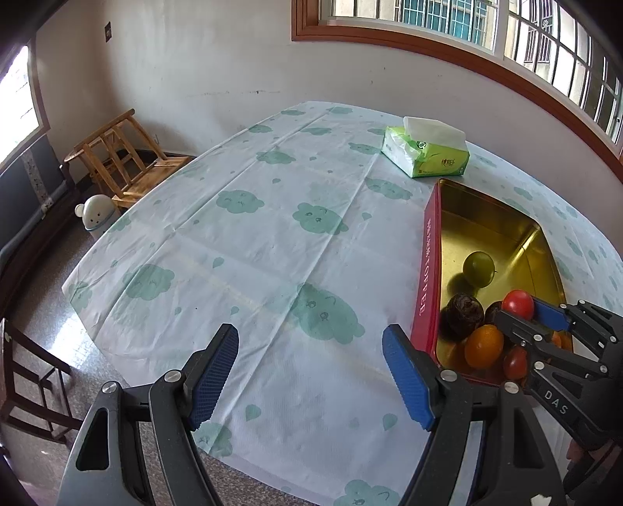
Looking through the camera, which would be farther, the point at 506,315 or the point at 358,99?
the point at 358,99

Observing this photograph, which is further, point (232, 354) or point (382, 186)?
point (382, 186)

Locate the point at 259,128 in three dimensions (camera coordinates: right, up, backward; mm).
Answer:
(-110, 297, -456)

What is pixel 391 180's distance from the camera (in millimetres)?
327

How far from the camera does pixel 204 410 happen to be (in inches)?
2.59

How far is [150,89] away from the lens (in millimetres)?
1074

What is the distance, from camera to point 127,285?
20.7 cm

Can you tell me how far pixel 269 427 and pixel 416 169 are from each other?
370 millimetres

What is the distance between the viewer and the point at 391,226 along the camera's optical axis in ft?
0.87

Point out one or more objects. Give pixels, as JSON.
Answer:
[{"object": "wooden chair", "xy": [124, 155]}, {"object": "small white bear-shaped bin", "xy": [97, 214]}]

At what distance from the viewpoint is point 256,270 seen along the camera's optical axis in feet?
0.73

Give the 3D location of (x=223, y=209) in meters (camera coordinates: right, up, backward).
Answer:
(-0.108, 0.068, -0.280)

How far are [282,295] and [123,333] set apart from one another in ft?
0.55

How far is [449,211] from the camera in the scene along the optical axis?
0.914 ft

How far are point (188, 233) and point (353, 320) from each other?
0.675 ft

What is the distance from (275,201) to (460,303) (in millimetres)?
234

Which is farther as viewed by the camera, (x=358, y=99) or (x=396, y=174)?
(x=358, y=99)

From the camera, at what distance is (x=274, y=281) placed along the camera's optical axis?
21.6cm
